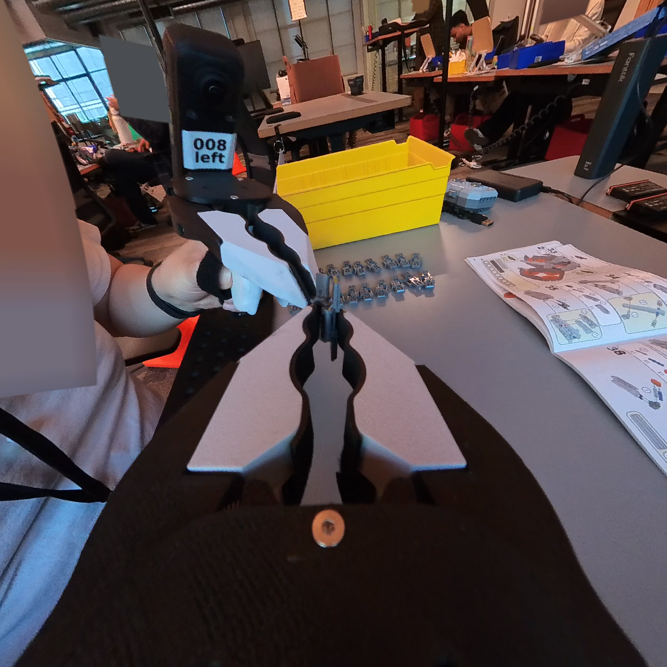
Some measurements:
Find the difference in distance from the camera, the spot at pixel (89, 121) versus the spot at pixel (303, 491). (in centimetres) No need to be exact. Spell it out. four hundred forty-seven centimetres
What's the z-distance of the spot at pixel (159, 250) from the camera? (in centimetres) No need to be exact. Spell it out. two hundred sixty-two centimetres
distance from camera to the spot at pixel (87, 175)? (in centimetres) No need to be exact. Spell it out. two hundred sixty-six centimetres
The spot at pixel (638, 406) is how far from the camera? (in centimetres) No need to be exact. Spell it out. twenty-one centimetres
The spot at pixel (665, 383) vs the spot at pixel (358, 163), which is nearer the lens? the spot at pixel (665, 383)
Estimate, in the real 3D scene, the distance from the spot at pixel (159, 250) to the spot at pixel (665, 383). (in centimetres) No need to be exact. Spell it out. three hundred sixteen centimetres
